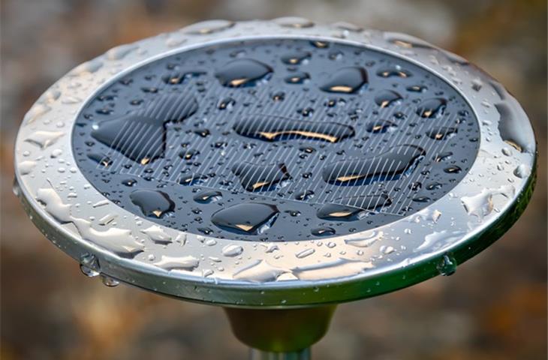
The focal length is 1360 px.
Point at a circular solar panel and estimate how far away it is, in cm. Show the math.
Location: (275, 164)
Opposite edges: (16, 164), (534, 160)
Size in pixels = √((534 − 16)² + (164 − 160)²) = 518 px
Actual size ≈ 11.0 cm
Depth = focal length × actual size ÷ size in pixels = 1360 × 11.0 ÷ 518 = 28.9 cm
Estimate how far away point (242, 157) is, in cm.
29.2
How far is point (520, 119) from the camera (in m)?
0.302
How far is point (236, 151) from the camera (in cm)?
29.4
